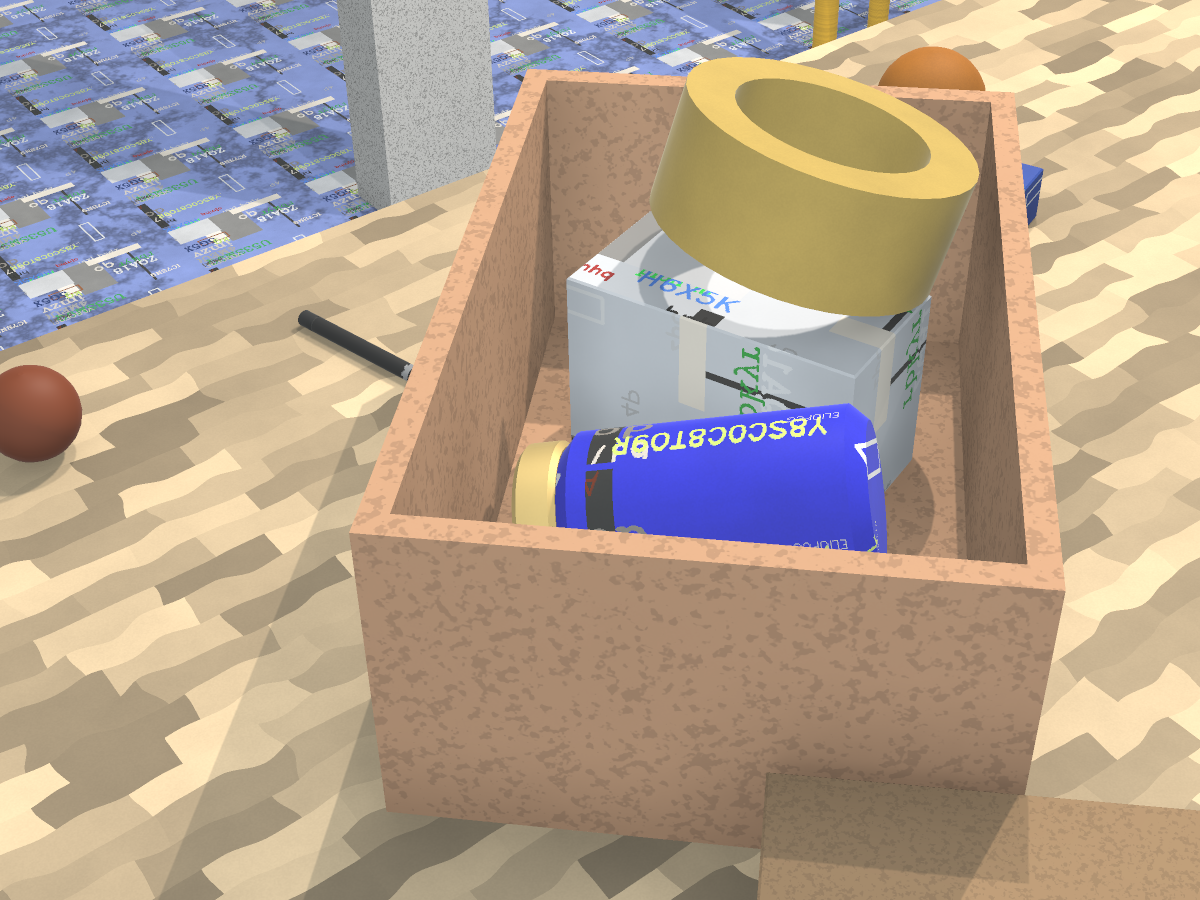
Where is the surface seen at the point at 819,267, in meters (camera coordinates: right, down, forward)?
(0.077, -0.064, 0.616)

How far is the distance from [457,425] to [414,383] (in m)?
0.04

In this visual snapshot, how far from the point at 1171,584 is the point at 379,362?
34.1 centimetres

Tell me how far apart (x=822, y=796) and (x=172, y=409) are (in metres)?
0.36

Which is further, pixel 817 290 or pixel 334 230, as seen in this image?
pixel 334 230

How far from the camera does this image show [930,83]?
87.6cm

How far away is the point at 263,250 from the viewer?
220.5cm

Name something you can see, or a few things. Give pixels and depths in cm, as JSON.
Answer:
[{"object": "jar", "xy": [716, 480], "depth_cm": 56.2}]

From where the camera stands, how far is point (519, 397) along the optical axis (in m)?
0.72

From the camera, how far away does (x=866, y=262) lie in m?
0.62

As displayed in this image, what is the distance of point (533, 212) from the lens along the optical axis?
2.355 ft

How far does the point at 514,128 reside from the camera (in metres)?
0.69

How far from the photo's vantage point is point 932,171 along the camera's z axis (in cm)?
63.4

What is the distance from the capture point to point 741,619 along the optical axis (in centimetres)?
50.0

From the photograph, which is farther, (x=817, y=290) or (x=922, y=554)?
(x=922, y=554)

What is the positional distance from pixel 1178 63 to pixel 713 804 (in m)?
0.63

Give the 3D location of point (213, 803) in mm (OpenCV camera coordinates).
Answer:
(-127, 116, 578)

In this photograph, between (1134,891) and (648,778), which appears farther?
(648,778)
